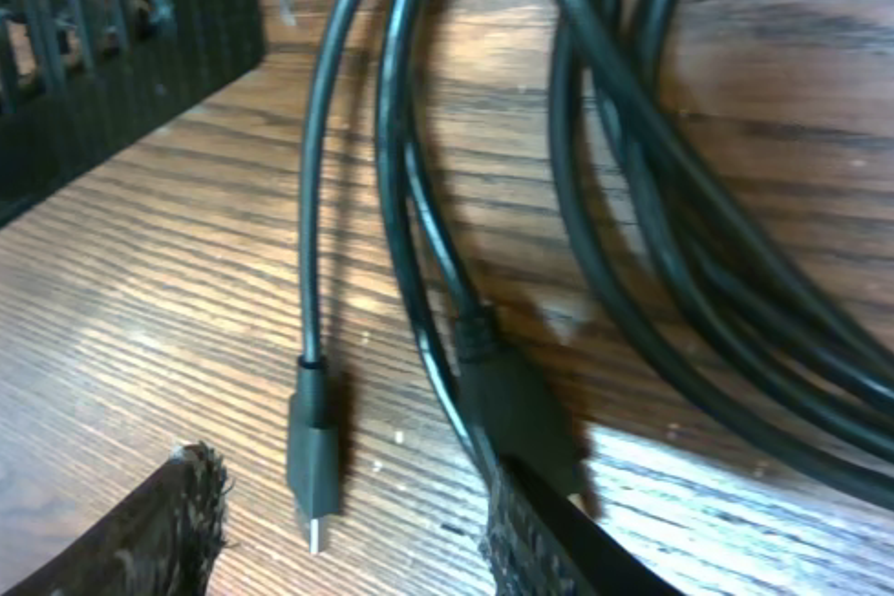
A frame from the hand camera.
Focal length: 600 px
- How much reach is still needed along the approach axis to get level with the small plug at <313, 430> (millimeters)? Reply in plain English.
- The remaining forward travel before the fingers are even with the small plug at <313, 430> is 29 millimeters.
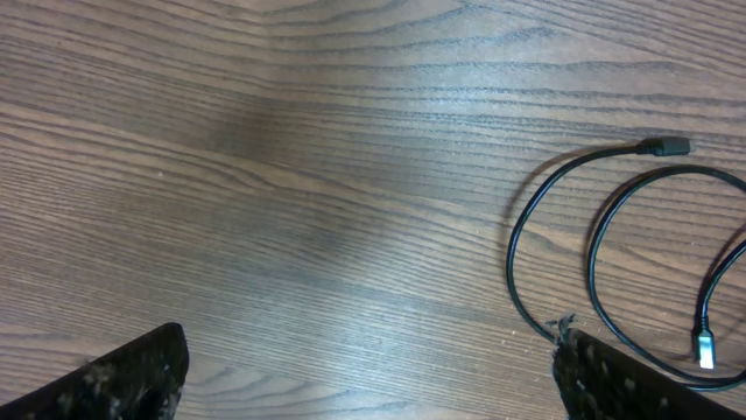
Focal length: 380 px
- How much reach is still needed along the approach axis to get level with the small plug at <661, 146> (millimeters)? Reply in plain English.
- The remaining forward travel before the fingers are even with the small plug at <661, 146> is 168 millimeters.
